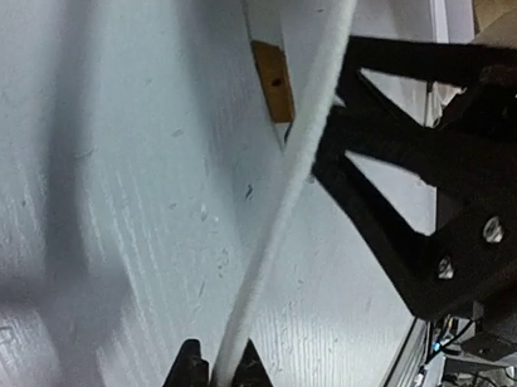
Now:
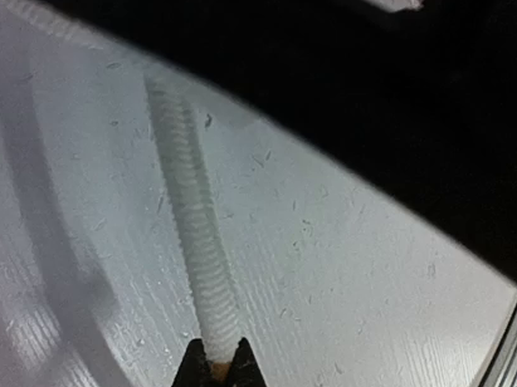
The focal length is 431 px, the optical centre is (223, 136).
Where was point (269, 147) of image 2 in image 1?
[287, 213]
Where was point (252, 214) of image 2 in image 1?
[266, 282]
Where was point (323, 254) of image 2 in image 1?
[306, 308]
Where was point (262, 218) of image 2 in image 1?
[272, 284]
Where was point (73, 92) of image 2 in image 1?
[135, 170]
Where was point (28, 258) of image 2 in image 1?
[81, 371]
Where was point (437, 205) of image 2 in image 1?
on the gripper
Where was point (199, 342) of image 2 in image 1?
on the gripper
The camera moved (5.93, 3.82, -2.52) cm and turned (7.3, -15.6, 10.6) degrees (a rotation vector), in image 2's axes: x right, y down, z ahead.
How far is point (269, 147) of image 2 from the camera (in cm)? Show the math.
Match in image 1: (287, 213)
Lens distortion: small
With the camera's turn undone = (287, 213) rotated by (-7.3, 15.6, -10.6) degrees = (440, 254)
Disparity in x = 440 - 269 = 171 px
Pixels from centre = 440 - 223 = 217 px
Depth = (focal length × move right - pixels from centre × move ahead) / disparity = (431 × 5.93 - 217 × (-2.52)) / 171 = (2555.83 - (-546.84)) / 171 = 3102.67 / 171 = 18.1 cm
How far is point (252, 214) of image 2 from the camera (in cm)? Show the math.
Match in image 1: (266, 282)
Lens distortion: too large to triangulate
Depth by eye ≈ 16.7 cm
